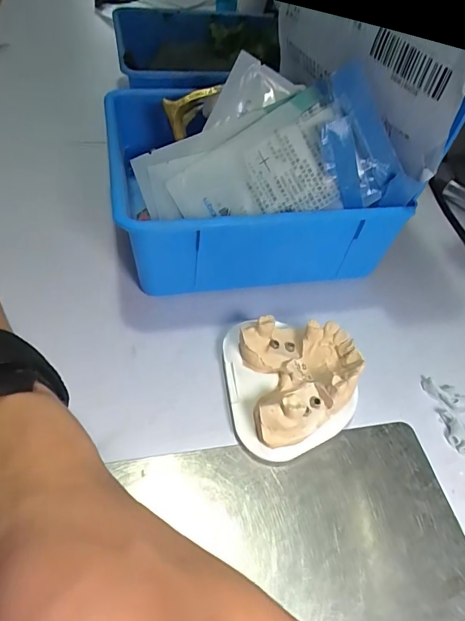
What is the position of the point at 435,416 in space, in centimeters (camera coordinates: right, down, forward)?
(10.7, 5.6, 23.2)

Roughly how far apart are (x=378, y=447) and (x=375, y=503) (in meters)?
0.027

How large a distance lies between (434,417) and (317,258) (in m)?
0.107

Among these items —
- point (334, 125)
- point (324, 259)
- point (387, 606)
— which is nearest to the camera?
point (387, 606)

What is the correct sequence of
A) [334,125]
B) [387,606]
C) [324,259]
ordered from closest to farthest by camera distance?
[387,606] → [334,125] → [324,259]

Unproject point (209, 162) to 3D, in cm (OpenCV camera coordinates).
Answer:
(-1.3, -8.3, 24.6)

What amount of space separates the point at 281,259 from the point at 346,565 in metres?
0.154

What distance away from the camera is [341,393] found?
20.0cm

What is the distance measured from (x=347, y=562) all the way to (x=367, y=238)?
0.535ft

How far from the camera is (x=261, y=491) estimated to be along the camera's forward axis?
0.652 feet

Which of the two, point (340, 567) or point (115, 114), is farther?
point (115, 114)

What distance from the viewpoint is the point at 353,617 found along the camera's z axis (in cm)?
17.1

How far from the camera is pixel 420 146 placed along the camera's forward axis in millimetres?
223

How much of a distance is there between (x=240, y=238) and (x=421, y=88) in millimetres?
112

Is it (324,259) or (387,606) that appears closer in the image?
(387,606)

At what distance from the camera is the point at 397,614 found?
0.173 meters

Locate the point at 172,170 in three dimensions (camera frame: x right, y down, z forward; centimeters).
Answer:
(-3.4, -7.8, 24.6)

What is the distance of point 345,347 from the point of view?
21.4 centimetres

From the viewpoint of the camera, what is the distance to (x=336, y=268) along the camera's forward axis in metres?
0.269

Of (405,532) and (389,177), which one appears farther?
(389,177)

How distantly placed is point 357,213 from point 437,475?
135 mm

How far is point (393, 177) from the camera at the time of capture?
232 mm

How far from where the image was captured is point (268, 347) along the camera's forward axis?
224mm
